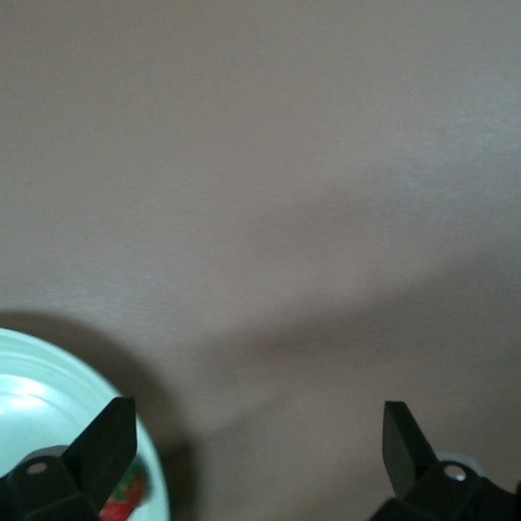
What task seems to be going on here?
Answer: A gripper seems to be picking up or placing a strawberry at a plate.
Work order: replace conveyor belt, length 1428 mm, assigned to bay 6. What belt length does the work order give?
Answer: The work order gives a belt length of 1428 mm.
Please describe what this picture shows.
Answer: Two black gripper fingers are held above a plain pale surface, with part of a light green plate and a red strawberry at the lower left.
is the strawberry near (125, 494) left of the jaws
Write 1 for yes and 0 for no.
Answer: 1
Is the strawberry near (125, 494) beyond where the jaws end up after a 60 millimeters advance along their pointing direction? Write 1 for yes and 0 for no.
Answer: 0
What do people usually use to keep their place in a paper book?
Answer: A bookmark
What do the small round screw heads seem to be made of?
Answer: Shiny metal
